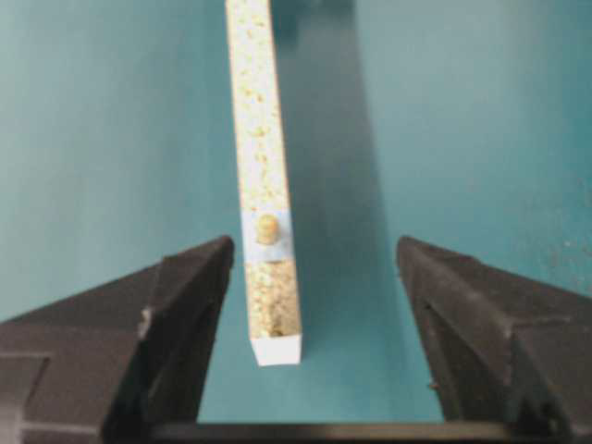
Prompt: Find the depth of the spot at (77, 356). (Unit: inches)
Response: 2.9 inches

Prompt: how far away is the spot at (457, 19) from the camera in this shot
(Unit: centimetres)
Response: 31.8 centimetres

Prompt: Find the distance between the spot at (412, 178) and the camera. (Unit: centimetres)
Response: 28.2 centimetres

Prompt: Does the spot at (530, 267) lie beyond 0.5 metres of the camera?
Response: no

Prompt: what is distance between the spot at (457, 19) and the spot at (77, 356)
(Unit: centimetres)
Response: 29.8 centimetres

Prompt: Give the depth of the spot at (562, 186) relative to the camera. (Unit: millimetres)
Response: 273 millimetres

